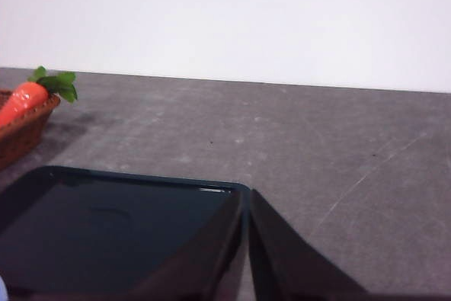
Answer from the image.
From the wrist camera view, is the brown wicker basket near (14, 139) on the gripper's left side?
Yes.
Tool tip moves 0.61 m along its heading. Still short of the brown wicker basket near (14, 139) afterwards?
No.
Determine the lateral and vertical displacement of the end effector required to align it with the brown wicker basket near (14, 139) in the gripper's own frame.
0.281 m to the left, 0.107 m down.
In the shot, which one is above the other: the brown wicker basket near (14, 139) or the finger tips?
The brown wicker basket near (14, 139).
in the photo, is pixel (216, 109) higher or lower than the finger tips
Higher.
